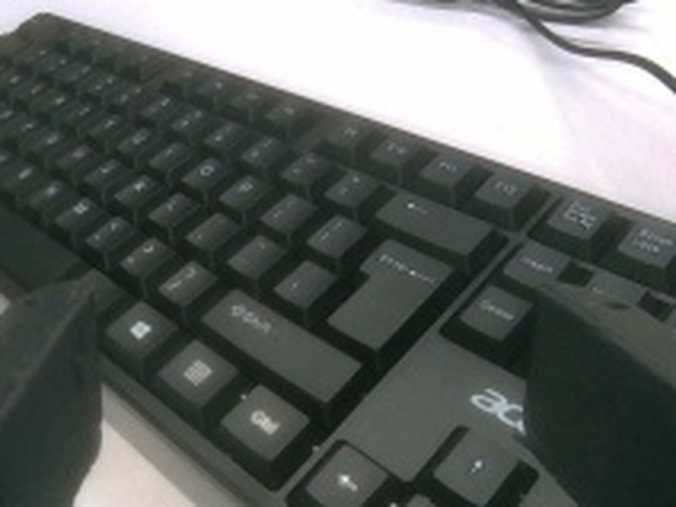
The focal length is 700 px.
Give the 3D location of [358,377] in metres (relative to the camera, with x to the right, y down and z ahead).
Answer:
(0.004, 0.030, 0.168)

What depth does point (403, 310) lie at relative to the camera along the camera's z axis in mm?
180

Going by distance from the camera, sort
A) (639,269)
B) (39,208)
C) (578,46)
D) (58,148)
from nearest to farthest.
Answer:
(639,269) < (39,208) < (58,148) < (578,46)

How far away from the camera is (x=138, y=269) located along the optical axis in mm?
201

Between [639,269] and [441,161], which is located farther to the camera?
[441,161]

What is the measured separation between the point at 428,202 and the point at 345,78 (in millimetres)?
122

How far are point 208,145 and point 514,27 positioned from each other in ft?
0.523

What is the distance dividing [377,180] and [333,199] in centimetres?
1.5

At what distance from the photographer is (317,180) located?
0.220 meters

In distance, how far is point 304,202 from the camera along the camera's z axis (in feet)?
0.699

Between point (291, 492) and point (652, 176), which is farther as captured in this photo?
point (652, 176)

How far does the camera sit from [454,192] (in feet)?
0.689

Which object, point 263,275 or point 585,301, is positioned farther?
point 263,275

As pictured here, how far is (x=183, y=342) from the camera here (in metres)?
0.182

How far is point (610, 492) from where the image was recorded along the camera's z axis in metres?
0.085

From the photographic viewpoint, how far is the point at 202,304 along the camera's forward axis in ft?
0.625

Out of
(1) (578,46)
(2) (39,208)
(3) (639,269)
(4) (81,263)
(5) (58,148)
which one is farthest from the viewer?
(1) (578,46)

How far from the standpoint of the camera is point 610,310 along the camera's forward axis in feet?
0.305

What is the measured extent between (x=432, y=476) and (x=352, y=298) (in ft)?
0.173

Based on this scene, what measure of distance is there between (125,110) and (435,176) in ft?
0.427

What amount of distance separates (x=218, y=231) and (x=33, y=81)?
150 millimetres

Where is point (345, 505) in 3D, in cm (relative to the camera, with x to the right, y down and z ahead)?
(0.1, 5.3, 14.4)

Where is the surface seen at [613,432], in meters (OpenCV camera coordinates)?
(0.032, 0.021, 0.084)
